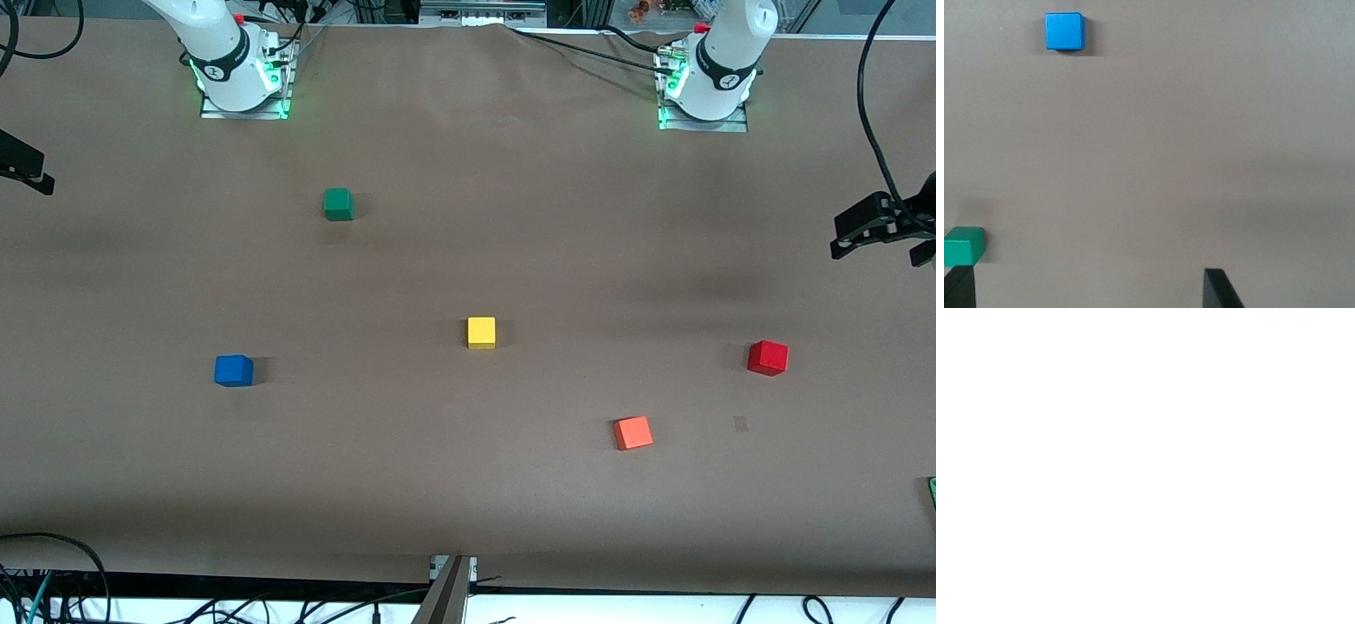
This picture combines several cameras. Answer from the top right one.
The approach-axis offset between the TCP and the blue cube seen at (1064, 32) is 39.2 centimeters.
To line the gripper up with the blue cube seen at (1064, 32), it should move 6.0 centimeters to the left and 15.9 centimeters up.
